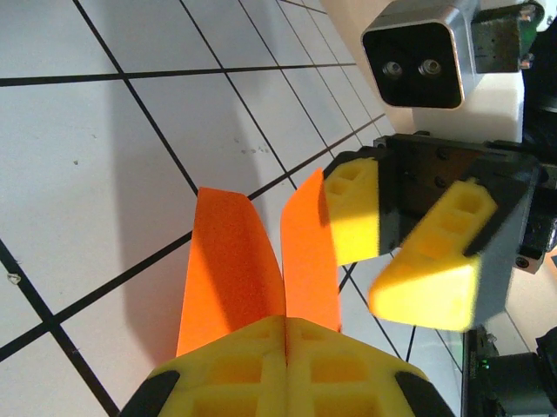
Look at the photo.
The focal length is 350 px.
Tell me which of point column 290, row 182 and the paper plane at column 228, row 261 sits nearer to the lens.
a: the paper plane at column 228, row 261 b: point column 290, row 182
a

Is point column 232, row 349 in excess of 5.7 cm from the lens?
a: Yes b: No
a

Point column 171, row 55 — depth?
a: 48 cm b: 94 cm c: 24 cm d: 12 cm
c

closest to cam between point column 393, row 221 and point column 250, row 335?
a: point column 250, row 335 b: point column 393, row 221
a

